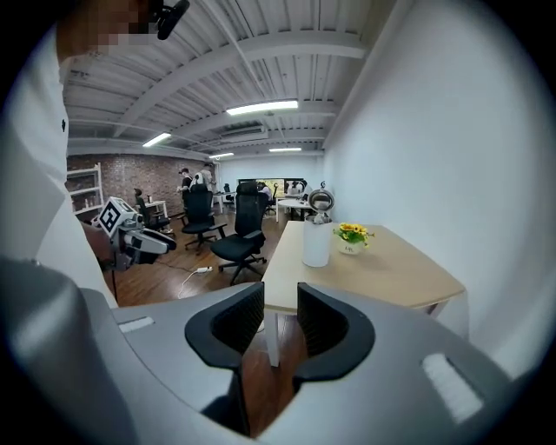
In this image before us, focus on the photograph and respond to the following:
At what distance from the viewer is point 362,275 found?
0.503 metres

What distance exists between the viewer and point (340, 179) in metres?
2.773

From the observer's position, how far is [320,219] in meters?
0.602

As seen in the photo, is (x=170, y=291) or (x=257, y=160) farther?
(x=257, y=160)

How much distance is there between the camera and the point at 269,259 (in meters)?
1.994

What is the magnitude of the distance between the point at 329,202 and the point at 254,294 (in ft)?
1.916

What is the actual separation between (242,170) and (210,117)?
115.19 inches

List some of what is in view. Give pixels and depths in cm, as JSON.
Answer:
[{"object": "teapot", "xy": [315, 242], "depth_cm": 56.4}]

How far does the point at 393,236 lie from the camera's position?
885mm

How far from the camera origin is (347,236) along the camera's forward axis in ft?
2.117

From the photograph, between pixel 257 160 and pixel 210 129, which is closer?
pixel 210 129

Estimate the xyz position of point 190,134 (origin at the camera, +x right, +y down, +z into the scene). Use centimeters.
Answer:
(-264.5, -253.3, 309.4)

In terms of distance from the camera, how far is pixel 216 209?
521.1cm

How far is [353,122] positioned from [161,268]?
12.939 ft

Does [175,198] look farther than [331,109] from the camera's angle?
Yes

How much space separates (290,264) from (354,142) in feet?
7.487

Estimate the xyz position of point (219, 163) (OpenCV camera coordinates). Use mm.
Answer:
(-2937, -2707, 5880)

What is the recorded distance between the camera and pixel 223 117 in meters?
2.772
